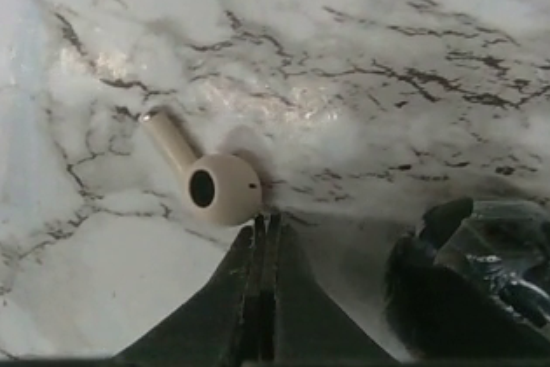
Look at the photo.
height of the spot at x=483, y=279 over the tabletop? 2.4cm
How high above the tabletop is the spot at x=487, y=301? 2.5cm
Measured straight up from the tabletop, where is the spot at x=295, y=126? 0.0cm
